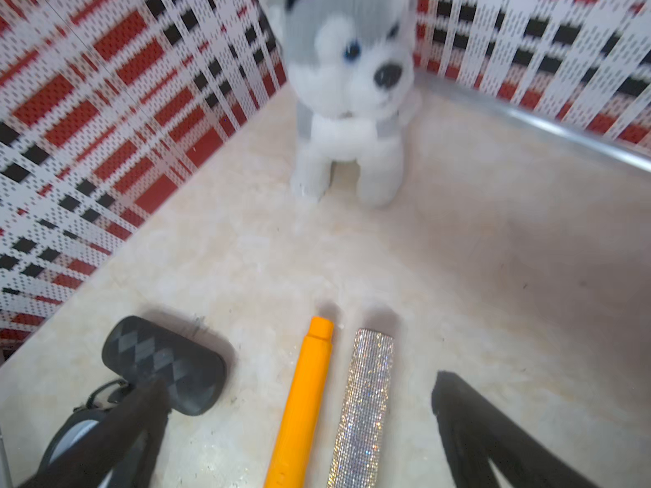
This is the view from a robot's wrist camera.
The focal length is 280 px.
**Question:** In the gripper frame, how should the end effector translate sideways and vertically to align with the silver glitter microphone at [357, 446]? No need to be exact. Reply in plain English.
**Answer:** Shift 0.05 m to the right and 0.16 m down.

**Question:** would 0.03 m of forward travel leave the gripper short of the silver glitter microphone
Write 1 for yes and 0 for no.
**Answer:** 1

